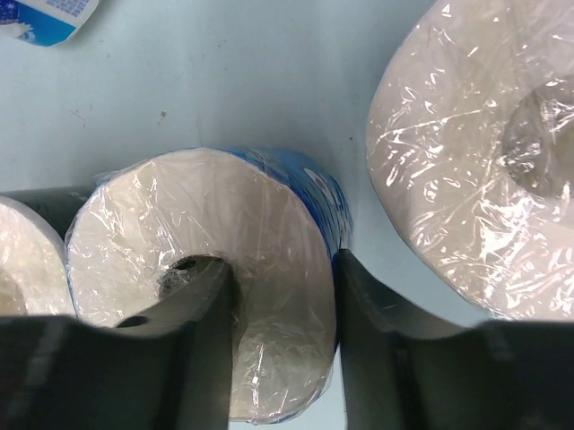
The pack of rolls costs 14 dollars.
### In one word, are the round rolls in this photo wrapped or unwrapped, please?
Wrapped

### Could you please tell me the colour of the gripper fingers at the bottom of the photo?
Black

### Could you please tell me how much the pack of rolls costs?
The pack of rolls costs 14 dollars.

### When you look at this photo, can you tell me which of the two, the spot at 161,210 or the point at 500,67, is positioned farther away from the camera that took it?
The spot at 161,210

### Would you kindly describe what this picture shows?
A dark gripper is positioned over one of several plastic-wrapped rolls lying on a pale bluish-grey surface, with part of a blue and white item at the top left.

